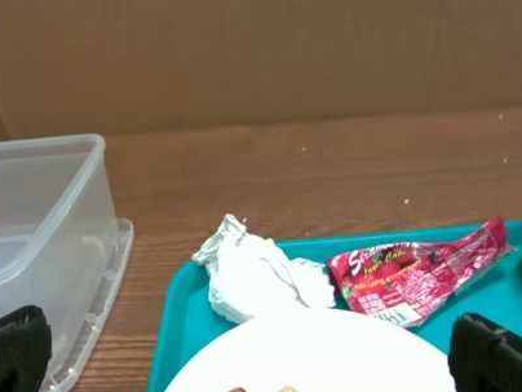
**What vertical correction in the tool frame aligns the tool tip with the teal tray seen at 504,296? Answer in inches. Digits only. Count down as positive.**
+5

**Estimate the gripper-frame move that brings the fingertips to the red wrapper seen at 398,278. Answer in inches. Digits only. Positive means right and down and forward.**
+4, +5, +7

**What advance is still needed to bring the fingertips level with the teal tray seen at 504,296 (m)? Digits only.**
0.16

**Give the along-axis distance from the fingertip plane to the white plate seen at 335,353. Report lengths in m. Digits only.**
0.11

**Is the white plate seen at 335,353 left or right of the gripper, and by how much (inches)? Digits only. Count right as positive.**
+2

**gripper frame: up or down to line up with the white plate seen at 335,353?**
down

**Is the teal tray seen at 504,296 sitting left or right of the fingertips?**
right

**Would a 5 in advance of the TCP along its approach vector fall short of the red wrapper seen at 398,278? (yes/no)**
Yes

